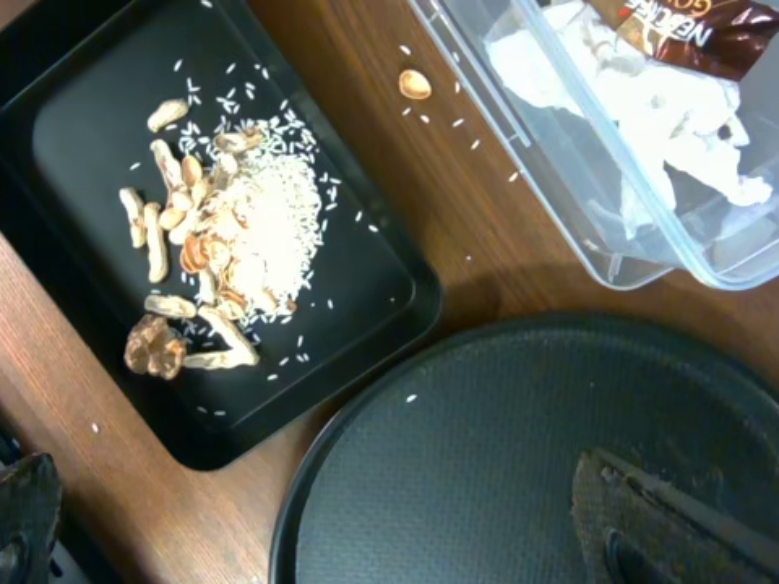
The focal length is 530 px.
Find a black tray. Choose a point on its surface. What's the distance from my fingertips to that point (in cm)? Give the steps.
Where the fingertips would meet: pixel (316, 480), depth: about 9.5 cm
Black tray: pixel (39, 107), depth: about 32.7 cm
Ahead = object depth - fingertip depth = 32.7 - 9.5 = 23.2 cm
Right of the fingertips: about -17.5 cm
Down from the fingertips: about -15.0 cm
Distance = sqrt(ahead^2 + right^2 + down^2) = sqrt(23.2^2 + (-17.5)^2 + (-15.0)^2) = 32.7 cm
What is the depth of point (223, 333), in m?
0.333
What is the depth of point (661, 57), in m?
0.273
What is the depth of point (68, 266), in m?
0.332
